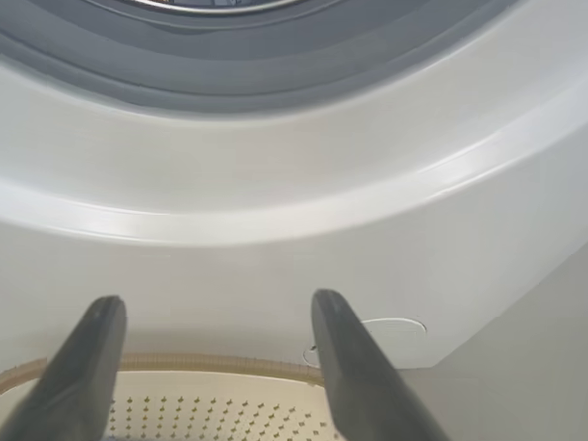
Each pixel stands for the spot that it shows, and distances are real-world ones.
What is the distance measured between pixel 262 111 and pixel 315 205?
7.5 cm

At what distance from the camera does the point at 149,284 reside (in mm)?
295

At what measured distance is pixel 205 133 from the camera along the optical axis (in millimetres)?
235

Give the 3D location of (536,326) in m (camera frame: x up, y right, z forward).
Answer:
(-0.126, 0.283, 0.597)

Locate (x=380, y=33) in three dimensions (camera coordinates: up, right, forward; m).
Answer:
(0.083, 0.038, 0.218)

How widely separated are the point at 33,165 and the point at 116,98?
0.059m

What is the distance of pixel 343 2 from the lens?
24.1 cm

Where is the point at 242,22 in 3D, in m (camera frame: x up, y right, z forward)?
(0.106, -0.027, 0.252)

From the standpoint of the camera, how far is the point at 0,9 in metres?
0.174

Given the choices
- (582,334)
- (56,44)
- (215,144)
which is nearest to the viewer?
(56,44)

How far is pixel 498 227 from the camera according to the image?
0.322 meters

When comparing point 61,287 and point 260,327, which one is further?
point 260,327

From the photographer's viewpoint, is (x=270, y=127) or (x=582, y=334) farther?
(x=582, y=334)

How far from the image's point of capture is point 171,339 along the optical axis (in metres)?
0.359

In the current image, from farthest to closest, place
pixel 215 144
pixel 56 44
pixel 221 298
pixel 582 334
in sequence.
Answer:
pixel 582 334, pixel 221 298, pixel 215 144, pixel 56 44

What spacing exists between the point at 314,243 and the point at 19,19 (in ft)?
0.639

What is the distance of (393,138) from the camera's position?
0.265 m

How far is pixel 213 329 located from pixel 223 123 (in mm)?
187

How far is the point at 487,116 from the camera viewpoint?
264mm

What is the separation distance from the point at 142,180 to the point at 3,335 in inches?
6.79

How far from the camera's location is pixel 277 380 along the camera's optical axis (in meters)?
0.333

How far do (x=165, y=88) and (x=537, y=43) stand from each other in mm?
175

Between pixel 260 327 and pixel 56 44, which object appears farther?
pixel 260 327
